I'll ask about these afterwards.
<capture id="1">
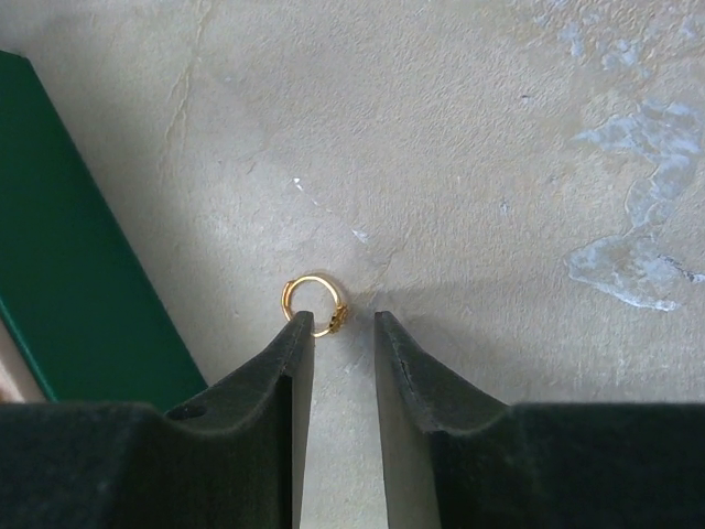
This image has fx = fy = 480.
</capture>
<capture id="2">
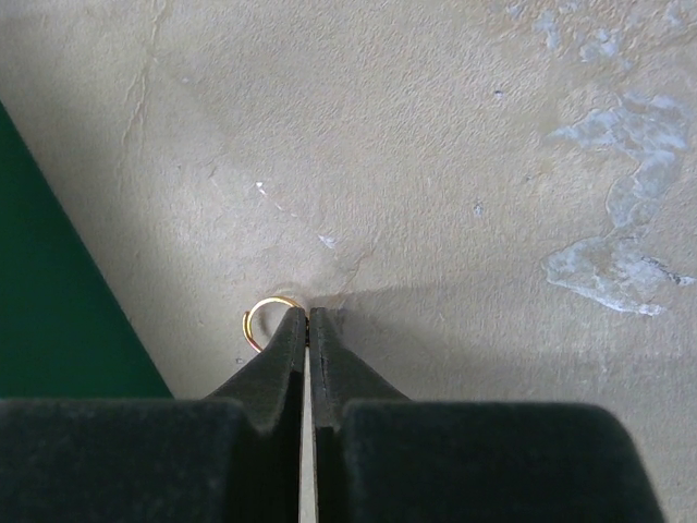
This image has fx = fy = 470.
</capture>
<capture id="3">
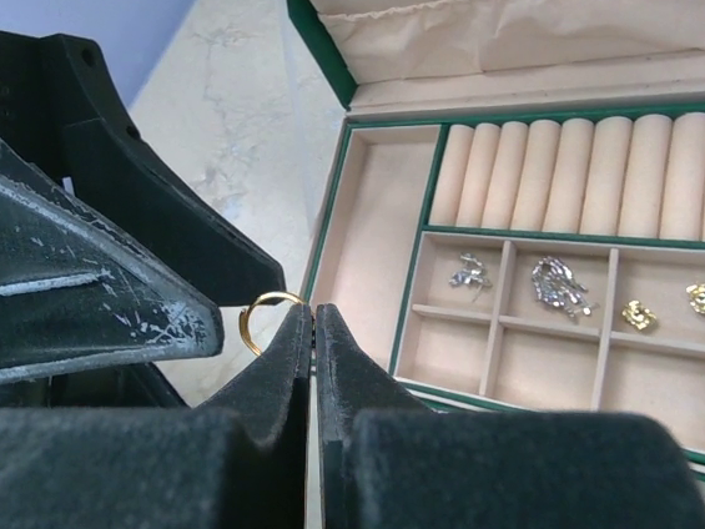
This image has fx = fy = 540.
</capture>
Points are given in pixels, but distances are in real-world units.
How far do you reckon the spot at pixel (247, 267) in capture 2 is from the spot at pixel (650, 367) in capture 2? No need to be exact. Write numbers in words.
twelve centimetres
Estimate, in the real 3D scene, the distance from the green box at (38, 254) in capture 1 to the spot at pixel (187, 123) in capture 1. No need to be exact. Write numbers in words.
six centimetres
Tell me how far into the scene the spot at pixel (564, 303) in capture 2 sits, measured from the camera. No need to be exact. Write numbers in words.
fourteen centimetres
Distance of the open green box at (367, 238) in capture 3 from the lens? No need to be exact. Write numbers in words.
thirty-four centimetres
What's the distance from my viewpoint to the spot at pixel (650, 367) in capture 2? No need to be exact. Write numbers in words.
fourteen centimetres
